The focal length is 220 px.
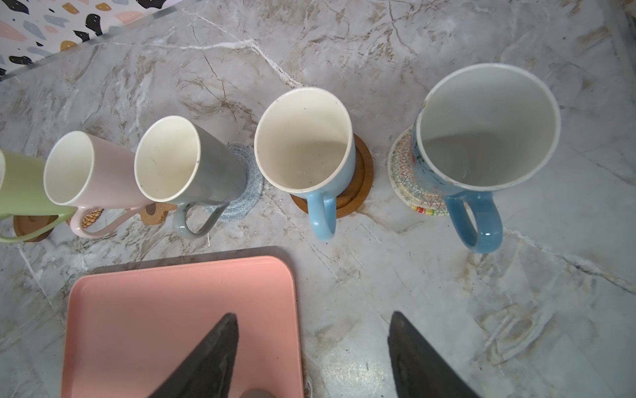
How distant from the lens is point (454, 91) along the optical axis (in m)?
0.17

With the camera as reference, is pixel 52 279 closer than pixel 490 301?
No

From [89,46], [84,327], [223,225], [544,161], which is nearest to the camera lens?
[544,161]

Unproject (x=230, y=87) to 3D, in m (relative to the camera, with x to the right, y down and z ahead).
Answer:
(-0.128, -0.159, 0.348)

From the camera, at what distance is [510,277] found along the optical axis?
21.9 cm

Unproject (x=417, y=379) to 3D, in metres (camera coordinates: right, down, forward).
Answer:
(0.033, 0.055, 0.072)

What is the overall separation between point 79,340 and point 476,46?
0.68m

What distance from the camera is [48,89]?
479 millimetres

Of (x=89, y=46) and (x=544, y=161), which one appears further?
(x=89, y=46)

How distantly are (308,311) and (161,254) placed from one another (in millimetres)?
238

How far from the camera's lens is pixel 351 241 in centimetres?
26.4

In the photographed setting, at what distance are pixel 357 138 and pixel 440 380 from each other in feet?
0.78

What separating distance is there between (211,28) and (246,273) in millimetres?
380

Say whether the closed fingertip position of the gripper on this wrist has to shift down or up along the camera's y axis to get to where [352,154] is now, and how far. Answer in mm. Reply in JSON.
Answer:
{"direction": "up", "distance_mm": 83}

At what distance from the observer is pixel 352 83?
11.59 inches

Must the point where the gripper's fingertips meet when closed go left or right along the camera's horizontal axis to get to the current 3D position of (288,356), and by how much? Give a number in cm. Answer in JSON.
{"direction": "left", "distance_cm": 2.8}

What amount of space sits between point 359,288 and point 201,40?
44.2 cm

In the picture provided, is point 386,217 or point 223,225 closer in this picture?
point 386,217

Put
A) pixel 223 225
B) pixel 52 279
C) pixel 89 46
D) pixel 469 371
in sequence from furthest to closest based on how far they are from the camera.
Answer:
pixel 89 46
pixel 52 279
pixel 223 225
pixel 469 371

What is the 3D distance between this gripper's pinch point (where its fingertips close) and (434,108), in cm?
16.6

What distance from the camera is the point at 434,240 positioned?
242mm

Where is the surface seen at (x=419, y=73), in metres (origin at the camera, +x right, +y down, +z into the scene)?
(0.130, -0.142, 0.273)

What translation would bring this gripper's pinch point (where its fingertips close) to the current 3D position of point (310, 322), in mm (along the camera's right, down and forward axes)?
(-2, 87, 169)

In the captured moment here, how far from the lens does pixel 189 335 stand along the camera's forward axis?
0.984ft

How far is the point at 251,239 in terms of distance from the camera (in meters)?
0.30

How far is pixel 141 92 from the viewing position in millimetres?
401

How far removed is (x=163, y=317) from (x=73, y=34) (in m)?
0.60
